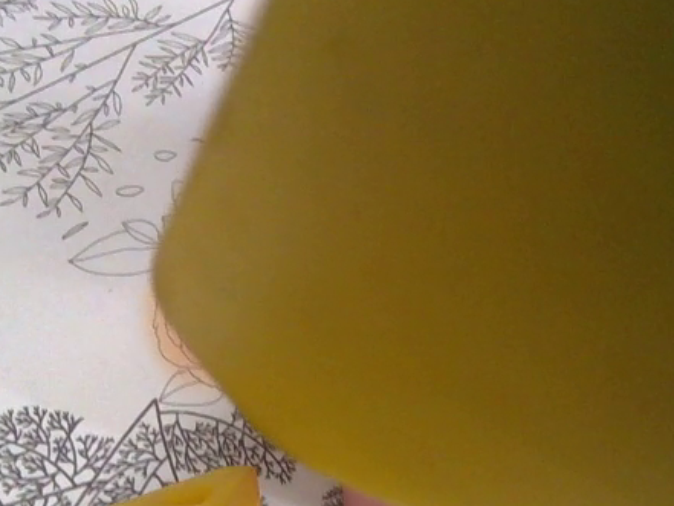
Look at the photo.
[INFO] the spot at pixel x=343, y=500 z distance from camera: 149 millimeters.
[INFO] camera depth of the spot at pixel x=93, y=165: 179 millimeters.
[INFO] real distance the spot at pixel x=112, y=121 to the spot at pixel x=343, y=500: 130 millimeters.
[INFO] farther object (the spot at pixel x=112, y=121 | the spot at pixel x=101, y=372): The spot at pixel x=112, y=121.
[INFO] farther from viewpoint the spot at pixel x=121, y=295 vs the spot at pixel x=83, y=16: The spot at pixel x=83, y=16.
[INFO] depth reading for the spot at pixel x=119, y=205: 175 millimeters.
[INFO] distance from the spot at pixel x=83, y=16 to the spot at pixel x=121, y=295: 101 millimeters.
